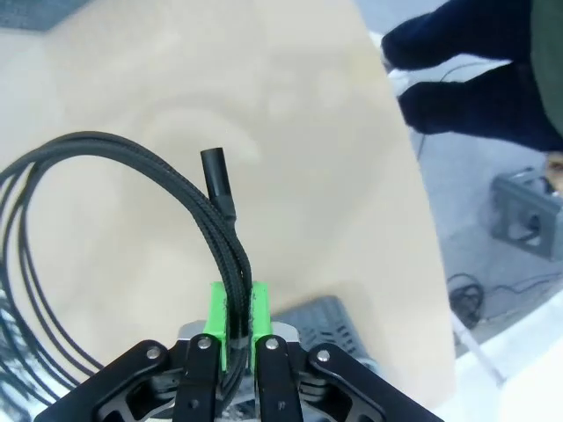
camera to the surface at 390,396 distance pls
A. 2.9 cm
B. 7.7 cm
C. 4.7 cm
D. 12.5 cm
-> B
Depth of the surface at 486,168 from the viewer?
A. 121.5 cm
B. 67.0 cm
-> A
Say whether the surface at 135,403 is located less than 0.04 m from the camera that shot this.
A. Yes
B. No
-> B
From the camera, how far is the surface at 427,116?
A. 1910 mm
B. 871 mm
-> B
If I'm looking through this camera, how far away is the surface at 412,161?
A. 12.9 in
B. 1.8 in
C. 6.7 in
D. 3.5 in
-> A
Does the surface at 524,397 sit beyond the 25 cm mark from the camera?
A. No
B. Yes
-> B
